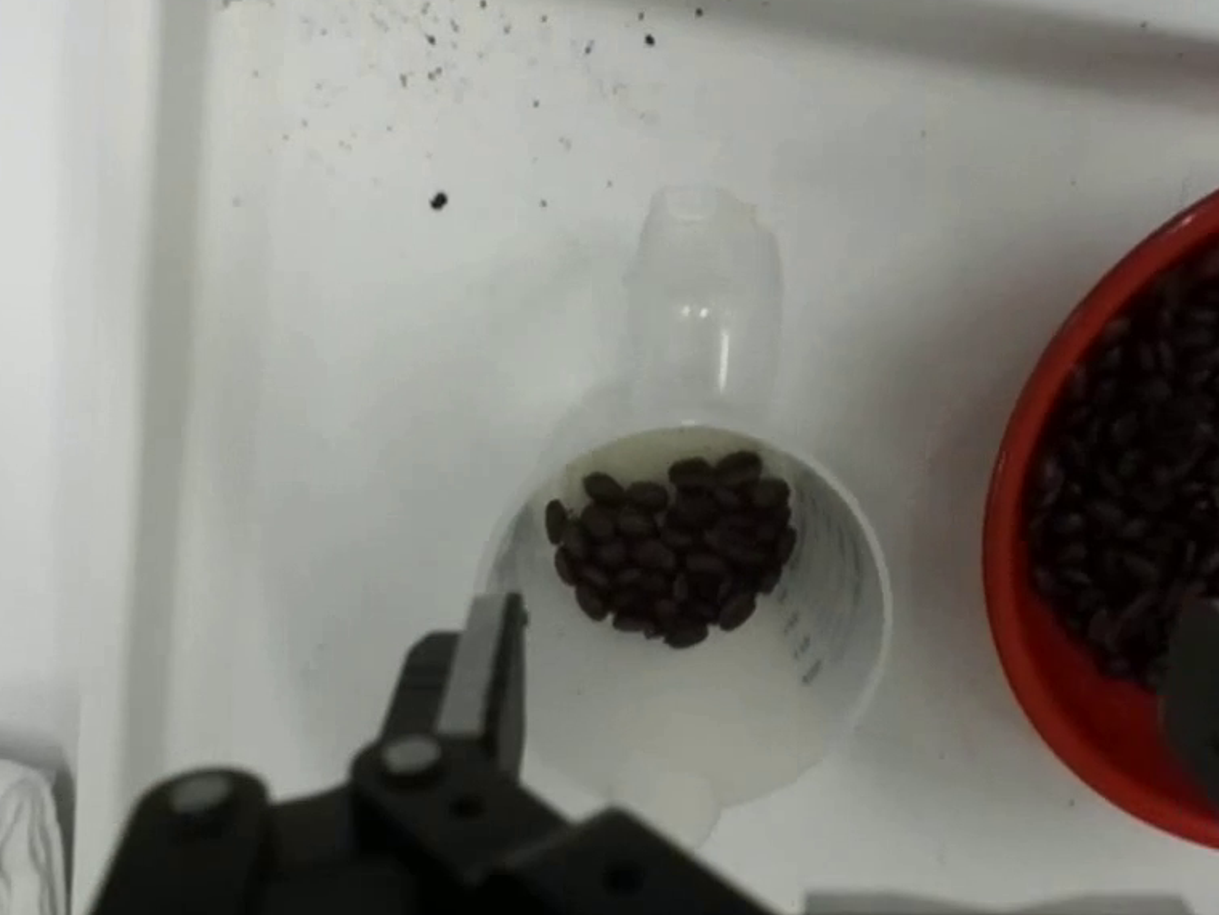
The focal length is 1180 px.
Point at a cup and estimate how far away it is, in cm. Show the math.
Location: (692, 729)
Endpoints: (548, 443), (891, 606)
Span in the image = √((891 − 548)² + (606 − 443)²) = 380 px
True span ≈ 9.5 cm
Distance from the camera = focal length × true span / span in the image = 1180 × 9.5 / 380 = 29.5 cm
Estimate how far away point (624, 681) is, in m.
0.32
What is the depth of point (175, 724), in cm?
33.2
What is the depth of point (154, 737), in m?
0.33
